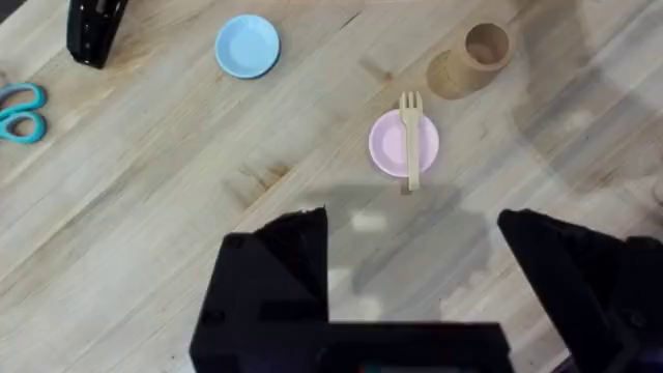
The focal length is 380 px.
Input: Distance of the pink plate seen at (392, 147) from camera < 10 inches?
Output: nope
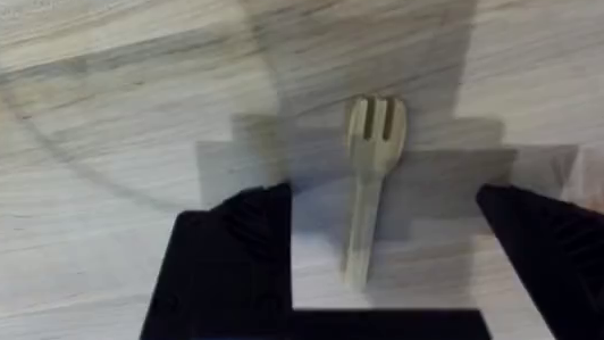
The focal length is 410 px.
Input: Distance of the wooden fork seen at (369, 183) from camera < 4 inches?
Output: nope
